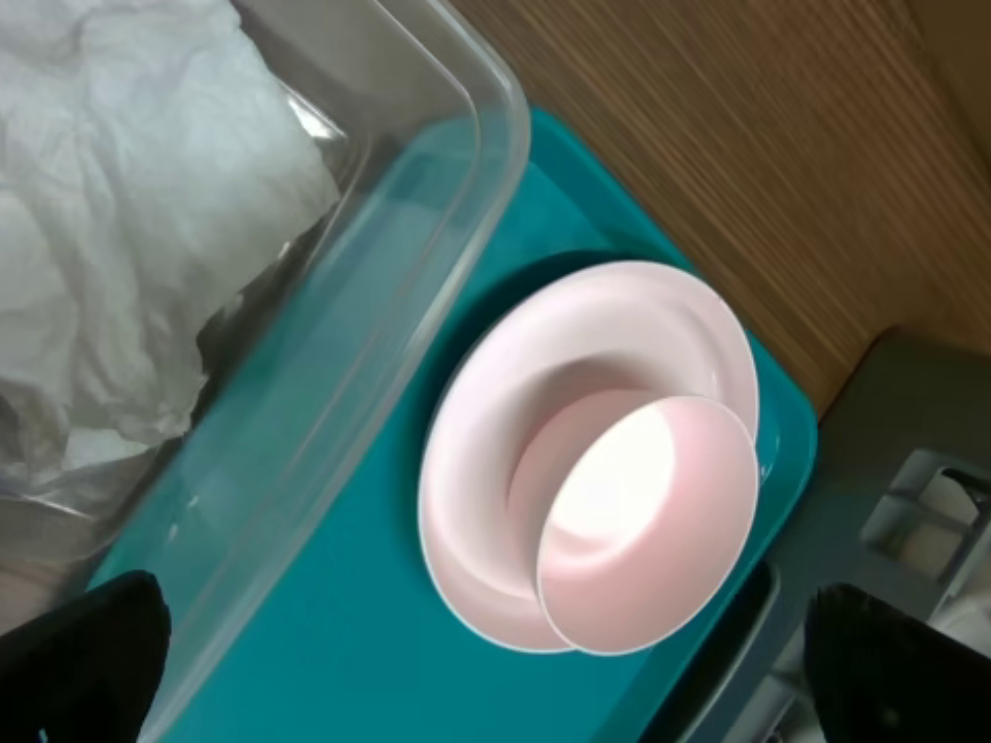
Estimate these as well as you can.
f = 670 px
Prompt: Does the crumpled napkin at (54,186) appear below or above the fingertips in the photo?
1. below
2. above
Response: 2.

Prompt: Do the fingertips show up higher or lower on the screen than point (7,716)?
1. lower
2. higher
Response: 2.

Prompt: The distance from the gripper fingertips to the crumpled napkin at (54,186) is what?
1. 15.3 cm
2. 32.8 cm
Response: 1.

